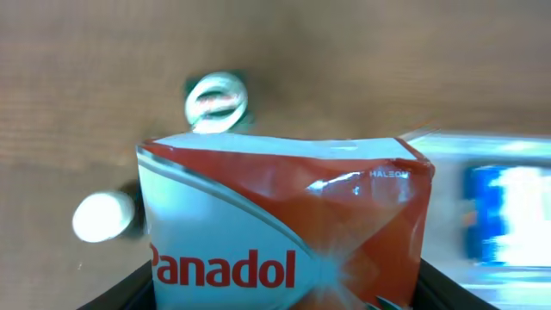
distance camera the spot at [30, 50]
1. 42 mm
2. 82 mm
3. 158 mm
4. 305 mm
4

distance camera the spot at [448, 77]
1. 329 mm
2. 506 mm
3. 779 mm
1

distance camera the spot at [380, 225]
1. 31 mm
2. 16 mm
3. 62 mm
3

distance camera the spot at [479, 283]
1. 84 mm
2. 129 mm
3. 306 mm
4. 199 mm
3

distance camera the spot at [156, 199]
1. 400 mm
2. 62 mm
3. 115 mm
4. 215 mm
2

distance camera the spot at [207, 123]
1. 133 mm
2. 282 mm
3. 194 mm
2

